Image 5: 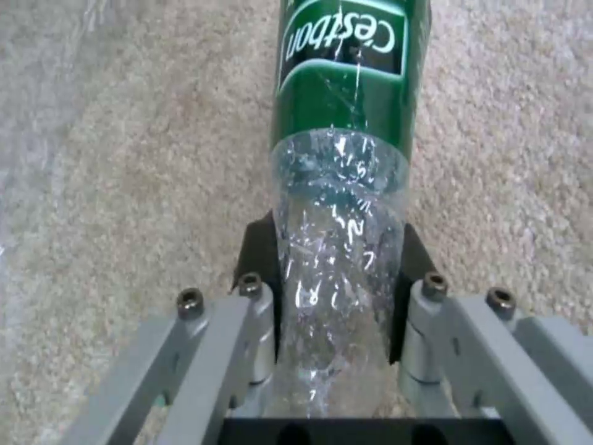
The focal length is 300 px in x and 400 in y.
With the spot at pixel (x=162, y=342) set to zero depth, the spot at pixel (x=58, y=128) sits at 102 mm.
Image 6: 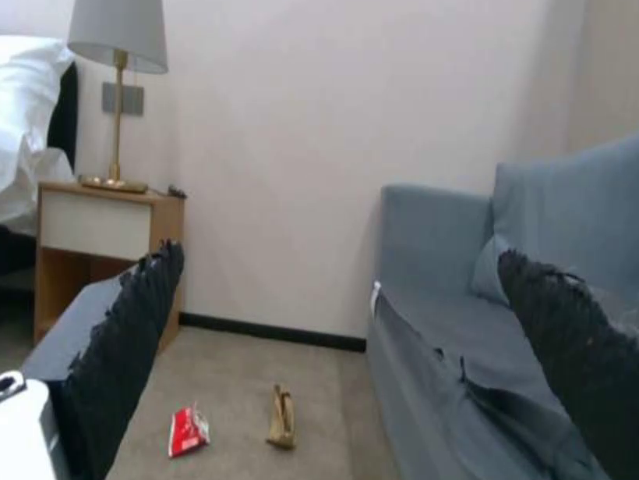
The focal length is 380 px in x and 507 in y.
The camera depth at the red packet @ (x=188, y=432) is 967 mm.
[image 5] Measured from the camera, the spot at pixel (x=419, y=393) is 90 mm away.
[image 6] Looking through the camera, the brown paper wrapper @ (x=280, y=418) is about 1068 mm away.
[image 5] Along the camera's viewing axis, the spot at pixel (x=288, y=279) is 94 mm out.
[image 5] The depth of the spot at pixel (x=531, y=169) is 155 mm.
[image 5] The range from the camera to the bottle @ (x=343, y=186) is 95 mm.
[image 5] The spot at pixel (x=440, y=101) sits 167 mm from the camera.
